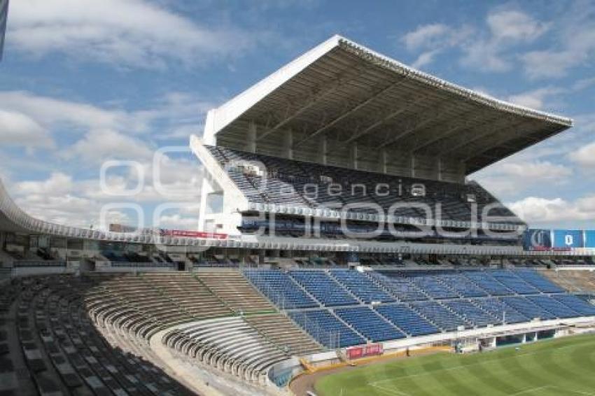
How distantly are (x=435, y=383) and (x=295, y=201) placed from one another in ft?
83.7

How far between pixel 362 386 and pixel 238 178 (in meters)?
25.9

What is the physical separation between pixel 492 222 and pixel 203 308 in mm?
49050

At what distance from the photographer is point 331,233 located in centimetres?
5662

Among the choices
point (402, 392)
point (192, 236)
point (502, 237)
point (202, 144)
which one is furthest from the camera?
point (502, 237)

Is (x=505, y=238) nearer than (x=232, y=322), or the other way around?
(x=232, y=322)

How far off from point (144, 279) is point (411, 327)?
23127 mm

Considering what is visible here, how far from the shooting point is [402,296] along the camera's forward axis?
51125 mm

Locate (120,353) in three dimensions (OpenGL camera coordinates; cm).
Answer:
(-544, -478, -1602)

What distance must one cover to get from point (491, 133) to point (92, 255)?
48.0m

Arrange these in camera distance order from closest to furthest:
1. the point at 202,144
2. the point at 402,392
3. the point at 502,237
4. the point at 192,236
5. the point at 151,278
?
the point at 402,392 → the point at 151,278 → the point at 192,236 → the point at 202,144 → the point at 502,237

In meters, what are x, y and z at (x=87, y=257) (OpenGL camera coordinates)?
(-15.21, -4.33, -37.75)

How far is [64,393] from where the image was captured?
365 inches

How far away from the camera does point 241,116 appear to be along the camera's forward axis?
51.3 m

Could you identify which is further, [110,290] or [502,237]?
[502,237]

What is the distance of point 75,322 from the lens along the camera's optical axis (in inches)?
730

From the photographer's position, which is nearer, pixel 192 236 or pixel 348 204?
pixel 192 236

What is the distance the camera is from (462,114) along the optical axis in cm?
5666

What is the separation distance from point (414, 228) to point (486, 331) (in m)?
18.8

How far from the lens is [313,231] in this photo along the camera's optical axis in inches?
2183

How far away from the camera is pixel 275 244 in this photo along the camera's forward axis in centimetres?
5041

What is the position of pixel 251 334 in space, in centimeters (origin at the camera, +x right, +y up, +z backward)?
(-310, -919, -3525)

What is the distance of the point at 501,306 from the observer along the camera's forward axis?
2206 inches
